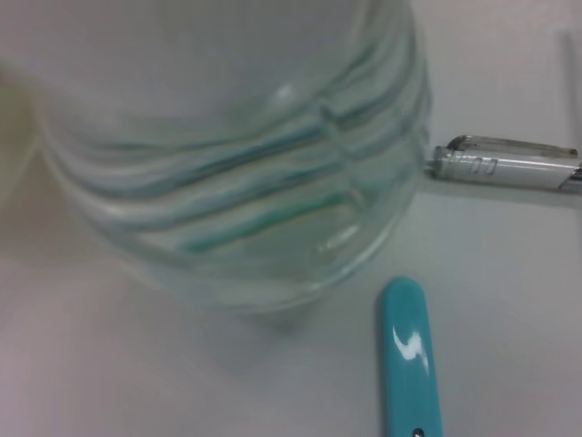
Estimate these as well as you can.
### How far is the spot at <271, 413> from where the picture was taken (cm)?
Approx. 19.3 centimeters.

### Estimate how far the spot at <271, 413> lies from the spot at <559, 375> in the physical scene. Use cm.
Approx. 10.0 centimeters.

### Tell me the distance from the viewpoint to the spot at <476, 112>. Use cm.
Approx. 20.4 centimeters.

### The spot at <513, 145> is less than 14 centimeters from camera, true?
No.

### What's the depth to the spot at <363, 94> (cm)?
Approx. 20.4 centimeters.

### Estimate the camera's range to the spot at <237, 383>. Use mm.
Approx. 195 millimeters.

